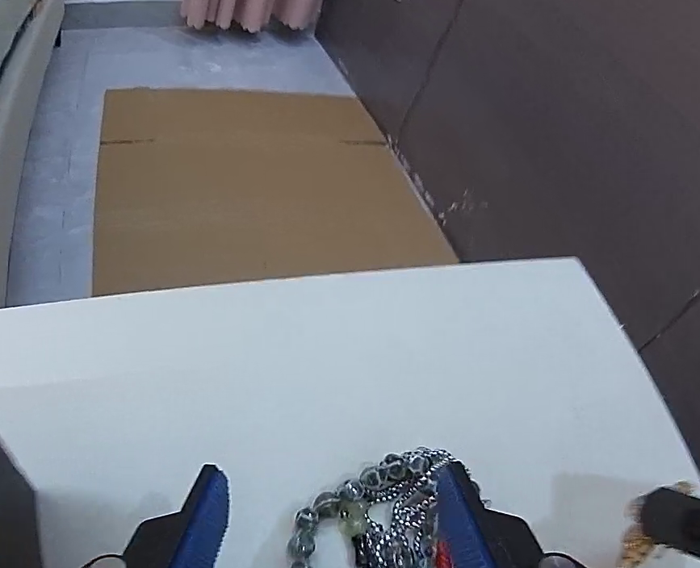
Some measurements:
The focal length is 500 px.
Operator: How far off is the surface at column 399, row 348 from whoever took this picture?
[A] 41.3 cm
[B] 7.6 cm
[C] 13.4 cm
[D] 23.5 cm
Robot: [D] 23.5 cm
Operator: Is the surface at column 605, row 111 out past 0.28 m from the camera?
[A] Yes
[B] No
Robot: [A] Yes
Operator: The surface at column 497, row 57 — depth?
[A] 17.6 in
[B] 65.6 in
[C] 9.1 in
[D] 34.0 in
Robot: [D] 34.0 in
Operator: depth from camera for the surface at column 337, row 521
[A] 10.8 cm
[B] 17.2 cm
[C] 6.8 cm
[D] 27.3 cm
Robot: [B] 17.2 cm
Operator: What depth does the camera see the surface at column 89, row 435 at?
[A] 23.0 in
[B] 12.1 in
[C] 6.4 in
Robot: [C] 6.4 in
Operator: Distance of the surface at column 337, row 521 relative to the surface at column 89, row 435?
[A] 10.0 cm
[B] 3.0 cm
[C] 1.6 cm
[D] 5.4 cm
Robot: [A] 10.0 cm
